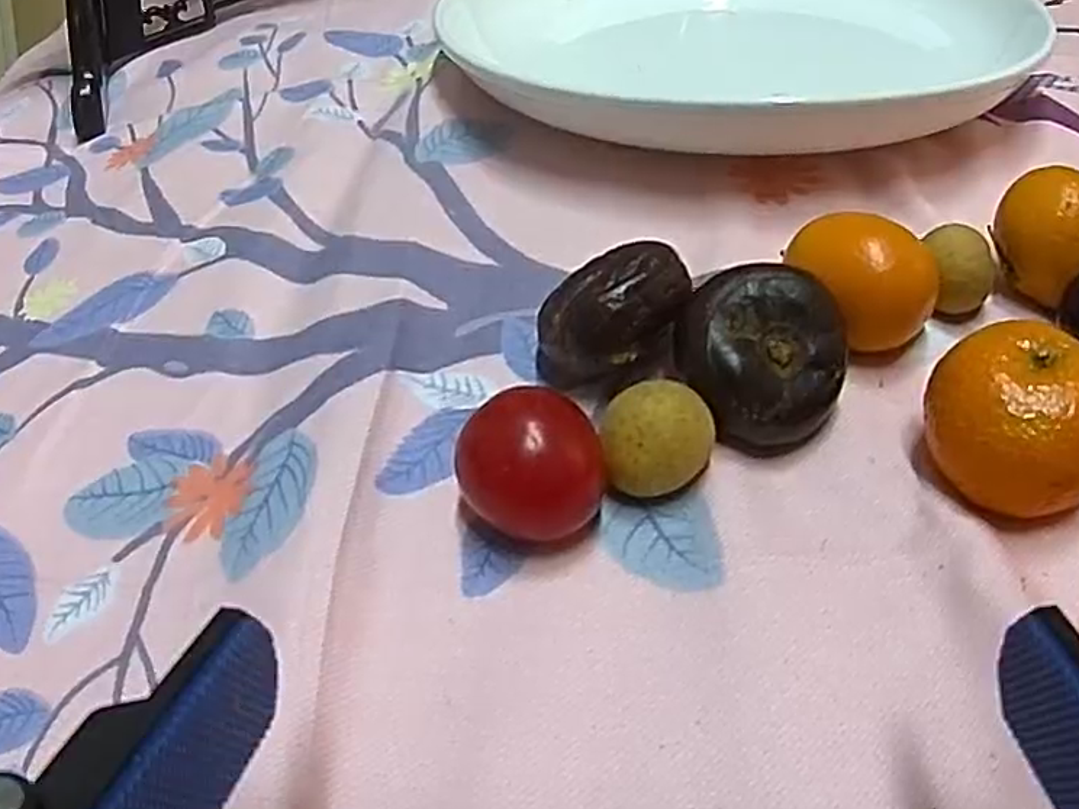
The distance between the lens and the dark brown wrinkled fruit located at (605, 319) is 20.5 centimeters.
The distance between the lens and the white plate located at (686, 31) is 38.3 centimeters.
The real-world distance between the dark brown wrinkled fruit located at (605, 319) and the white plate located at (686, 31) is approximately 22.7 centimeters.
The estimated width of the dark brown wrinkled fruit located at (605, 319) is 2.7 centimeters.
